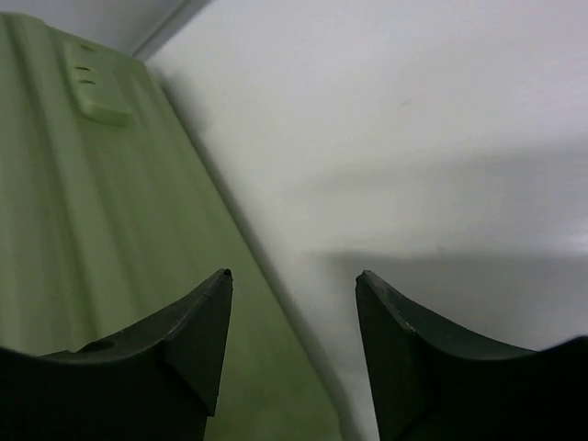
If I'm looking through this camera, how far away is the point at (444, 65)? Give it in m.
0.177

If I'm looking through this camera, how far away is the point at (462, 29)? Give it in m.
0.172

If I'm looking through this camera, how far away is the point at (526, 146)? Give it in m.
0.150

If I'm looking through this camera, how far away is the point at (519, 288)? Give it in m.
0.148

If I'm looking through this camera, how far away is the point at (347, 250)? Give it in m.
0.212

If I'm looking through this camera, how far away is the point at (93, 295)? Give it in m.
0.167

